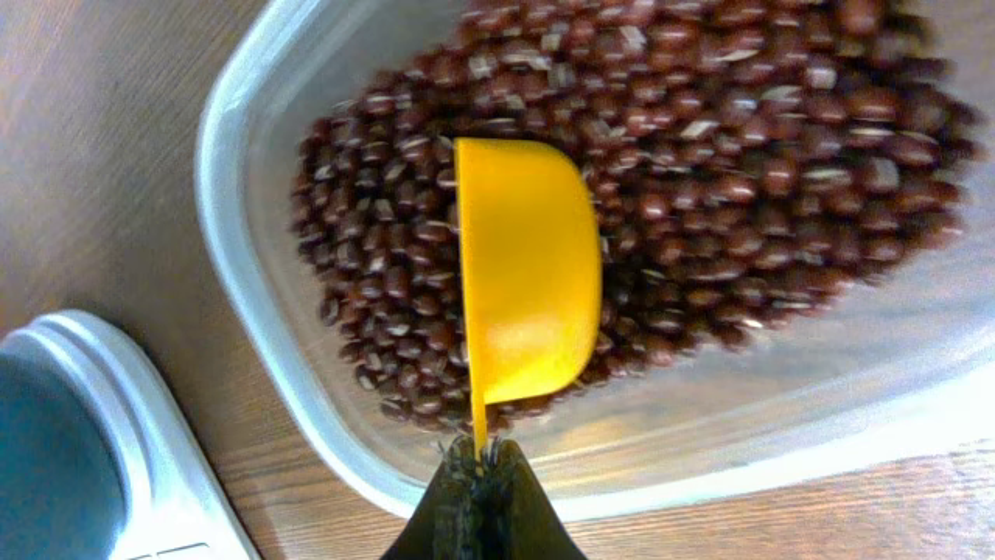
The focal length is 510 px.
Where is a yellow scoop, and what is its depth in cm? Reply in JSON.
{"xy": [530, 251], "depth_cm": 10.2}
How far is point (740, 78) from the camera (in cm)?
9.6
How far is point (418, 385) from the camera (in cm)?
13.2
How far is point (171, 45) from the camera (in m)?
0.226
